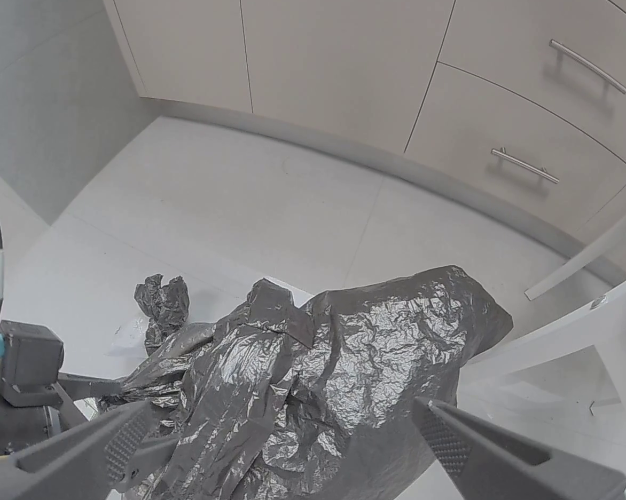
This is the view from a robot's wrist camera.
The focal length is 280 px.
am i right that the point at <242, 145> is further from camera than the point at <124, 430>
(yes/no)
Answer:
yes
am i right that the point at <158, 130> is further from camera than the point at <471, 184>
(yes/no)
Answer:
yes
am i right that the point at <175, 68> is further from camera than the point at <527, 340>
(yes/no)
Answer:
yes
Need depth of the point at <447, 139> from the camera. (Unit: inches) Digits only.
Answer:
20.4
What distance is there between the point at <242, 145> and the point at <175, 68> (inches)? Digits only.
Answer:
11.1
